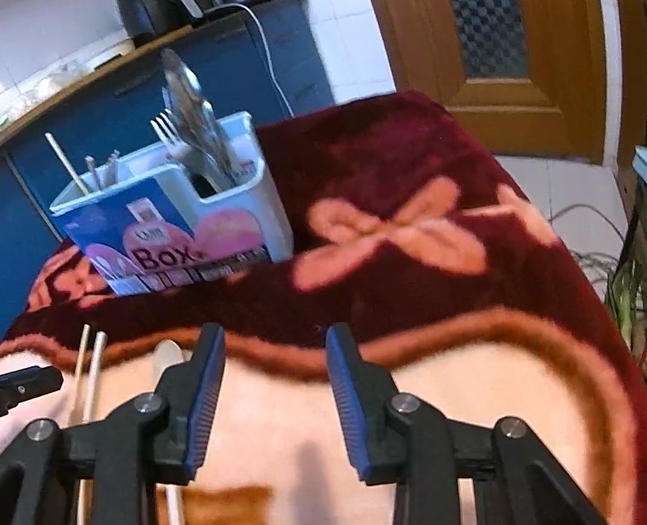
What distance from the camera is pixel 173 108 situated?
0.850ft

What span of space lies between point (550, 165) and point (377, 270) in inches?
53.03

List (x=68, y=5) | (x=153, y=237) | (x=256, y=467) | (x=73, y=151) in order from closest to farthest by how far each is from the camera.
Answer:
(x=256, y=467) → (x=153, y=237) → (x=73, y=151) → (x=68, y=5)

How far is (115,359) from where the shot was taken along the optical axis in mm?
255

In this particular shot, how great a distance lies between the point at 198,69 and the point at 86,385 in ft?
3.01

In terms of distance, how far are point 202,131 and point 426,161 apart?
0.688 feet

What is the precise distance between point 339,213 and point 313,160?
0.348 ft

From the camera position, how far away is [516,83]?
43.90 inches

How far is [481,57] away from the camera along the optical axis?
1.11m

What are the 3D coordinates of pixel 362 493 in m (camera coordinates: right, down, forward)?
(0.022, 0.108, 0.149)

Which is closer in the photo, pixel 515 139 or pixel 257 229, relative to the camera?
pixel 257 229

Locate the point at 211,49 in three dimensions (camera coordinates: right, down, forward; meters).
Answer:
(-0.308, -0.616, 0.907)

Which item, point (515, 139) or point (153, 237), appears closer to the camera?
point (153, 237)

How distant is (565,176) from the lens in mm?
1152

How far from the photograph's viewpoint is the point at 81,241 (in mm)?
270

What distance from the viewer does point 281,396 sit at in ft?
0.67

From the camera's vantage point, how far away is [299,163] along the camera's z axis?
0.42 m

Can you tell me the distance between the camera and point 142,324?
0.921ft

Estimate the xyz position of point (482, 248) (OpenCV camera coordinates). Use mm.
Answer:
(111, -8, 240)

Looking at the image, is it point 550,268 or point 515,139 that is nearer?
point 550,268

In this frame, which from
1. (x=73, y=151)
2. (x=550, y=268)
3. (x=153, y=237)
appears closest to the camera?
(x=550, y=268)

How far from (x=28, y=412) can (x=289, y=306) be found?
252 millimetres

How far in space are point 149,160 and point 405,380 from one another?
10.70 inches
